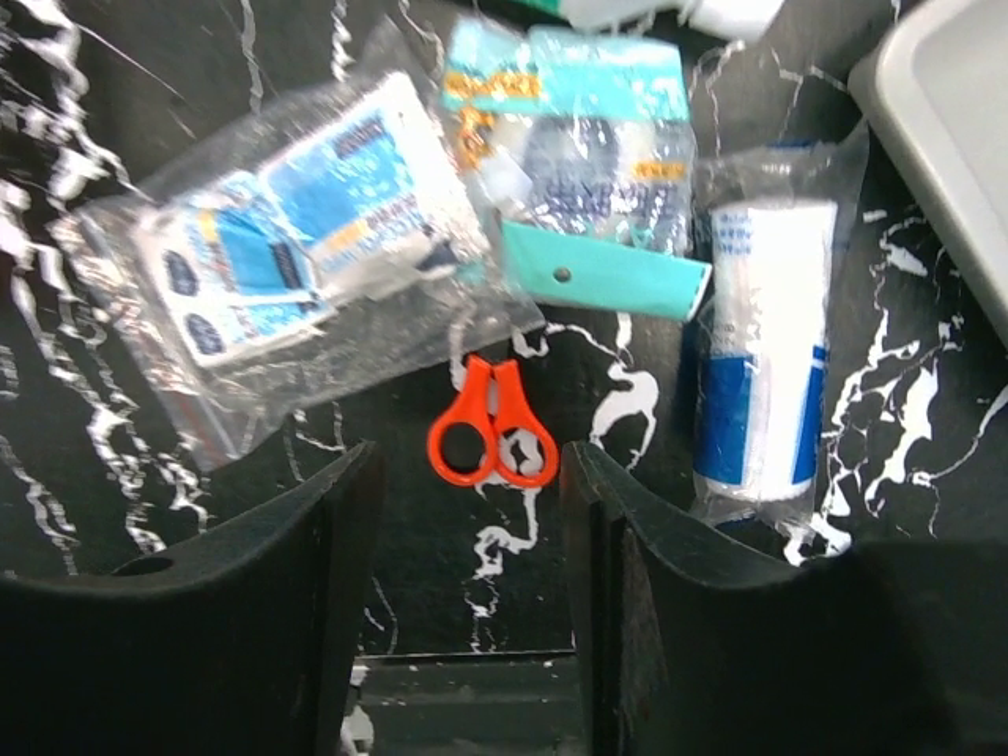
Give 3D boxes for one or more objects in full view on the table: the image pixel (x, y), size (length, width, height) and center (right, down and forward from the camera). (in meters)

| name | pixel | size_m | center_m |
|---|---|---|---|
| clear plastic packet | [328, 241] | [0.128, 0.090, 0.018] | [-0.067, -0.030, 0.185] |

